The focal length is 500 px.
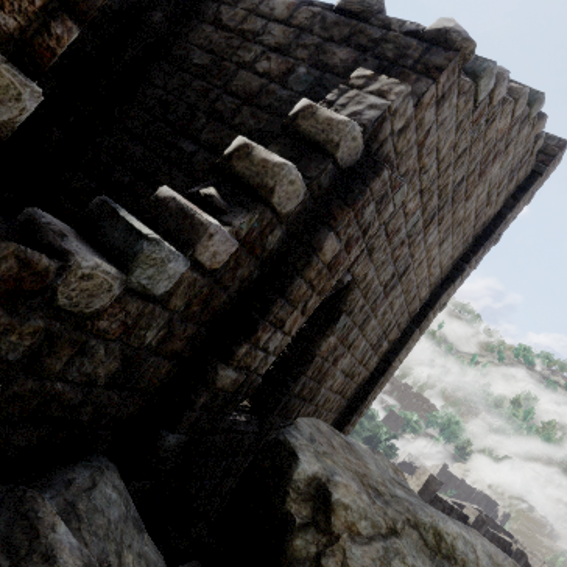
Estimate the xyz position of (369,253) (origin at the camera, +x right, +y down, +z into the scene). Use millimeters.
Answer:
(1451, -560, 8710)

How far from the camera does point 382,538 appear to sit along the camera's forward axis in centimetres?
645

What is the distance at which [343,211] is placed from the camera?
5.96m

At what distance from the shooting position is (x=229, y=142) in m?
7.16

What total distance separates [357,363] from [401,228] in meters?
4.61

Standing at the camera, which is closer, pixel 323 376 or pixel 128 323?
pixel 128 323

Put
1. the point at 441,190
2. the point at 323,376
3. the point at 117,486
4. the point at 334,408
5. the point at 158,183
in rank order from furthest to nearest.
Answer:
the point at 334,408 → the point at 323,376 → the point at 441,190 → the point at 158,183 → the point at 117,486

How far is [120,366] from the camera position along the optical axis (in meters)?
4.72

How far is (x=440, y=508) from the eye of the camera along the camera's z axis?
130 feet

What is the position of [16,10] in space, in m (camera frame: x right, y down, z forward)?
(-1.13, -1.16, 1.90)

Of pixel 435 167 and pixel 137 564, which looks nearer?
pixel 137 564

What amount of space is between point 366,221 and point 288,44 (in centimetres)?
314

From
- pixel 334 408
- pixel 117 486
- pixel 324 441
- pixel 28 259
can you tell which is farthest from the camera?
pixel 334 408

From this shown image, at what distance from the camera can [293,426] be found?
6437mm

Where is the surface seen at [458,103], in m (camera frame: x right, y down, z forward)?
(2.64, -2.76, 7.65)

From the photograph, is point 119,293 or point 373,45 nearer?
point 119,293

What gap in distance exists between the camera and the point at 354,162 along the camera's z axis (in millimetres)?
6000

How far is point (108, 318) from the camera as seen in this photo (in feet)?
13.5

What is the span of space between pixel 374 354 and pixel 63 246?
435 inches

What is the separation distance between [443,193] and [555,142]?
7.40 m

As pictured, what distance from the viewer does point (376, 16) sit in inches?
278

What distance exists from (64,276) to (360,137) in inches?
146

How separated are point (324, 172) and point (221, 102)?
280 centimetres
